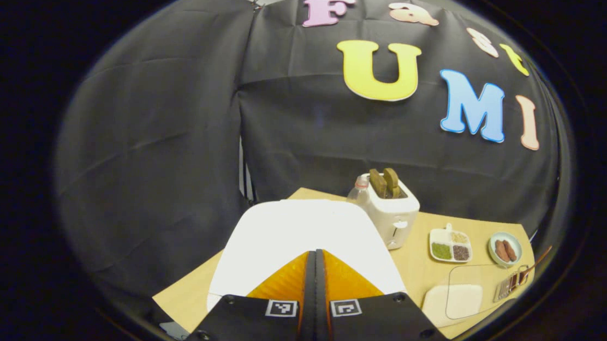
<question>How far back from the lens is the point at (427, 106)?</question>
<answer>Maybe 52.6cm.</answer>
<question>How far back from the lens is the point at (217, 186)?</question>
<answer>Maybe 80.0cm.</answer>
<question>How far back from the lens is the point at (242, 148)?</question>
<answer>Maybe 91.3cm.</answer>
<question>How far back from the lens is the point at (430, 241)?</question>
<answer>Maybe 41.8cm.</answer>
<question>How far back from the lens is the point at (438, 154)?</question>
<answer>Maybe 57.0cm.</answer>
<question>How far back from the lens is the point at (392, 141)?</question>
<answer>Maybe 64.1cm.</answer>
